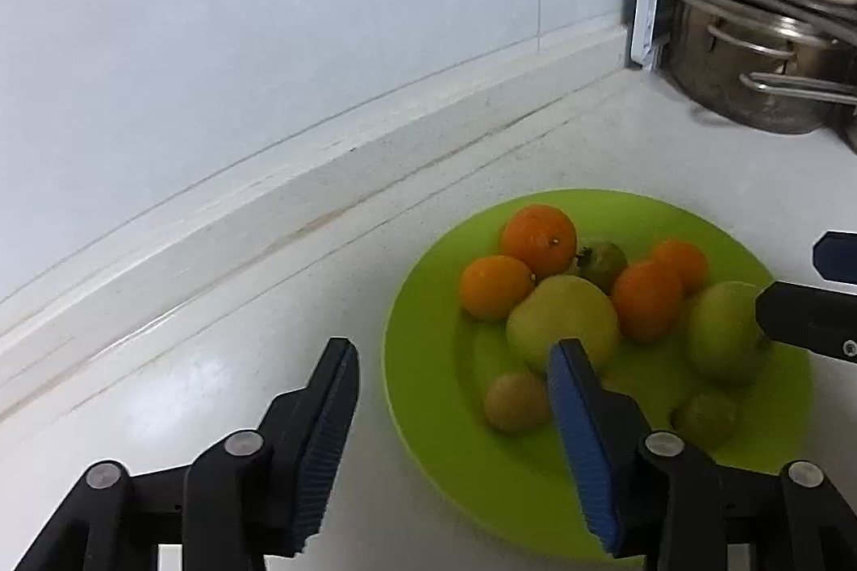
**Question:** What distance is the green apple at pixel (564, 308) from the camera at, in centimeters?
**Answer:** about 21.0 cm

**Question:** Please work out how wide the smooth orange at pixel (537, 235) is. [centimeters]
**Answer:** about 4.0 cm

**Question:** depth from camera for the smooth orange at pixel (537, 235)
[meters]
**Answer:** about 0.256 m

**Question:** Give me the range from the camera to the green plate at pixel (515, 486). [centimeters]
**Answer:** about 18.3 cm

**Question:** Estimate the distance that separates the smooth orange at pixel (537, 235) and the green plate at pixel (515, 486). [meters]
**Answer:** about 0.127 m

